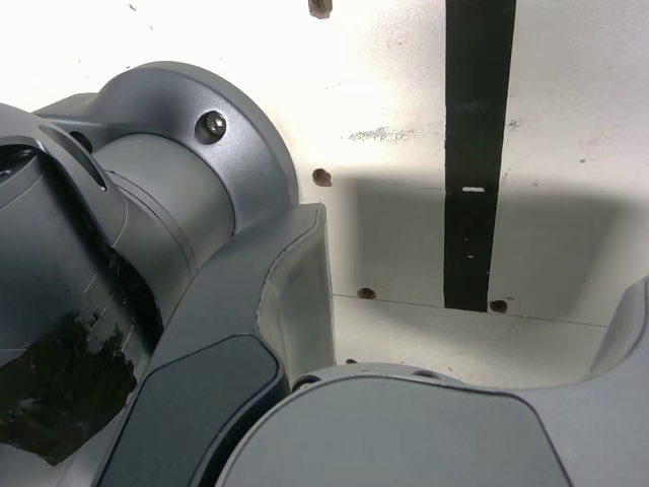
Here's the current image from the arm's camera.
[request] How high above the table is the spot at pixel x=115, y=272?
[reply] 0.083 meters
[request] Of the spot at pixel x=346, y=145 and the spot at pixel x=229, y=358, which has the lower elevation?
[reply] the spot at pixel x=346, y=145
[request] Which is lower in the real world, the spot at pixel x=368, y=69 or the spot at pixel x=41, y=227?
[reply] the spot at pixel x=368, y=69
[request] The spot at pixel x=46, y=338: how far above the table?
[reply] 0.108 meters
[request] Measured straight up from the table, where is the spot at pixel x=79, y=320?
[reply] 0.100 meters
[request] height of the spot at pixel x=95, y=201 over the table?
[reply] 0.078 meters
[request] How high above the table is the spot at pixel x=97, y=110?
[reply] 0.021 meters
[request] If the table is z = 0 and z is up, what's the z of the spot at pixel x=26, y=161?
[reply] 0.087 meters
